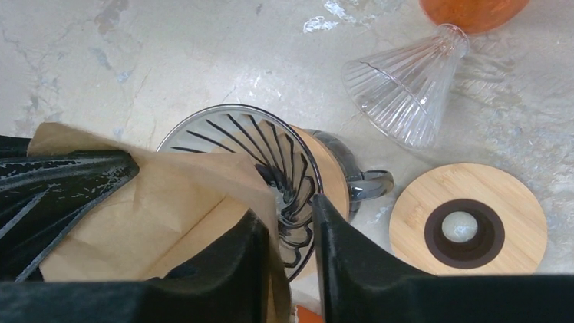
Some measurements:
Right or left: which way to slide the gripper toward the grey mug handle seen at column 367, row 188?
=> right
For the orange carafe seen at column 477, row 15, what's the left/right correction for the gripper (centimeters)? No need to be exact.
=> 14 cm right
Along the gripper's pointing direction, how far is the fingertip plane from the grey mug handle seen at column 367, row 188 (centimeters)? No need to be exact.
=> 9 cm
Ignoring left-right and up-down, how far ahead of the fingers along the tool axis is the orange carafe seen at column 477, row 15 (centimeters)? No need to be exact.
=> 18 cm
